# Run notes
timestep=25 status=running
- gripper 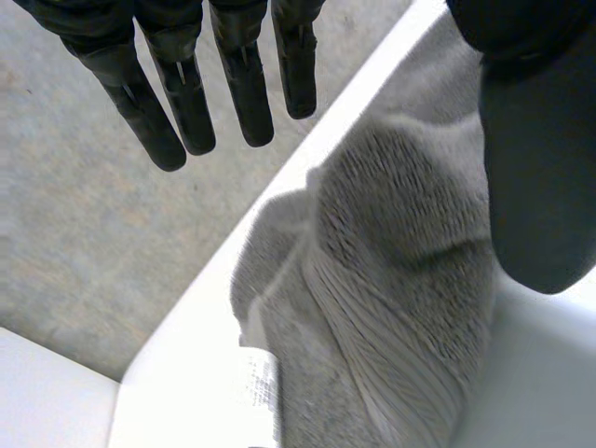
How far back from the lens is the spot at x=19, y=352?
about 54.5 cm
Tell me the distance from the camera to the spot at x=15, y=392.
about 47.6 cm
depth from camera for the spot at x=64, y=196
about 57.8 cm
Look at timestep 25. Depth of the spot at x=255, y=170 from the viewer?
about 67.6 cm
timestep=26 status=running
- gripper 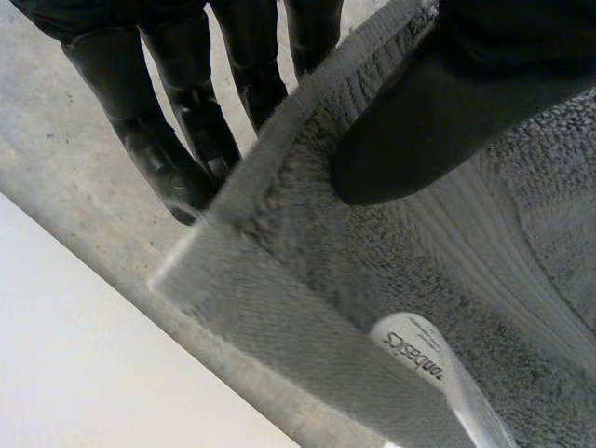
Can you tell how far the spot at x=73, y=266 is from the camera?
about 66.4 cm
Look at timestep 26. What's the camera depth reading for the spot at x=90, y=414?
about 61.5 cm
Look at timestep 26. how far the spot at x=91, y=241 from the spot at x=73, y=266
about 5.4 cm
